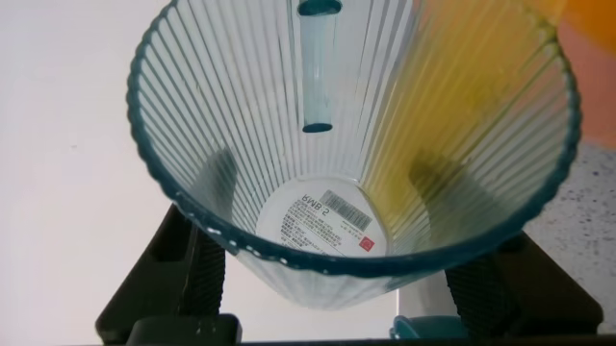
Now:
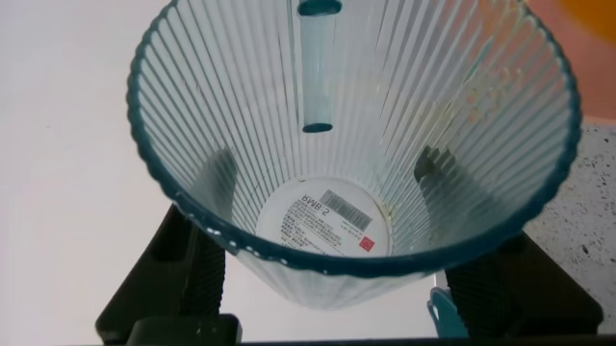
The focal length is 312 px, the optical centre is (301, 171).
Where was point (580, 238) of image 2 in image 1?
hidden
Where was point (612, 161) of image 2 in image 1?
[599, 197]
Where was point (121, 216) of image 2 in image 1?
[50, 217]
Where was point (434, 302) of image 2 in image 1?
[397, 330]
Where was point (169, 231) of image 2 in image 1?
on the gripper
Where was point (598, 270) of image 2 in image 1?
hidden
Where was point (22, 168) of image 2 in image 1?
out of view
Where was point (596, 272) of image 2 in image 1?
hidden
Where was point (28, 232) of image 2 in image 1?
out of view
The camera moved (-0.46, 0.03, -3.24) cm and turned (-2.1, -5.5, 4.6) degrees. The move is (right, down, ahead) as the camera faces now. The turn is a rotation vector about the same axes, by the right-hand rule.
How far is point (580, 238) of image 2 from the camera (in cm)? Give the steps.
Match in image 1: hidden, so can't triangulate
Depth by eye ≈ 24.9 cm
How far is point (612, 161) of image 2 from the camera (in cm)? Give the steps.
Match in image 1: (599, 197)
Lens distortion: small
With the camera's turn undone = (599, 197) rotated by (2.1, 5.5, -4.6) degrees = (663, 160)
Parallax in x = 663 − 612 = 51 px
Pixels from centre = 663 − 301 = 362 px
Depth = (focal length × move right − pixels from centre × move ahead) ÷ parallax = (312 × (-0.46) − 362 × (-3.24)) ÷ 51 = (-143.52 − (-1172.88)) ÷ 51 = 1029.36 ÷ 51 = 20.2 cm
